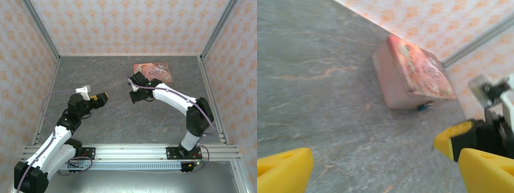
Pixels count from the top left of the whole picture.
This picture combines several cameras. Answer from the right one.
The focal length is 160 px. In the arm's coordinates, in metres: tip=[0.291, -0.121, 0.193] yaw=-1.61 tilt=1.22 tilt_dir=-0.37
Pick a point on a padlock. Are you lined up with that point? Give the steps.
Padlock: pixel (423, 107)
Going straight down, the gripper lands at: (294, 187)
Offset right in the image ≈ 0.268 m
Offset up in the image ≈ 0.219 m
Image right, in the arm's axes = (cos(yaw), sin(yaw)) = (cos(-1.61), sin(-1.61)) = (-0.039, -0.999)
Image up, in the arm's axes = (-sin(yaw), cos(yaw)) = (0.999, -0.039)
Move = offset right * image right + offset up * image up = 0.268 * (-0.039, -0.999) + 0.219 * (0.999, -0.039) = (0.208, -0.276) m
New position = tip + move = (0.291, -0.121) + (0.208, -0.276) = (0.499, -0.397) m
Length of the move = sqrt(0.208^2 + (-0.276)^2) = 0.346 m
Lined up (within 0.02 m)? 0.346 >= 0.02, so no
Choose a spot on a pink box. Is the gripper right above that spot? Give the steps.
Pink box: pixel (413, 73)
Going straight down, the gripper lands at: (294, 187)
Offset right in the image ≈ 0.170 m
Offset up in the image ≈ 0.252 m
Image right, in the arm's axes = (cos(yaw), sin(yaw)) = (cos(-1.61), sin(-1.61)) = (-0.039, -0.999)
Image up, in the arm's axes = (-sin(yaw), cos(yaw)) = (0.999, -0.039)
Move = offset right * image right + offset up * image up = 0.170 * (-0.039, -0.999) + 0.252 * (0.999, -0.039) = (0.245, -0.180) m
New position = tip + move = (0.291, -0.121) + (0.245, -0.180) = (0.536, -0.301) m
Length of the move = sqrt(0.245^2 + (-0.180)^2) = 0.304 m
Lined up (within 0.02 m)? 0.304 >= 0.02, so no
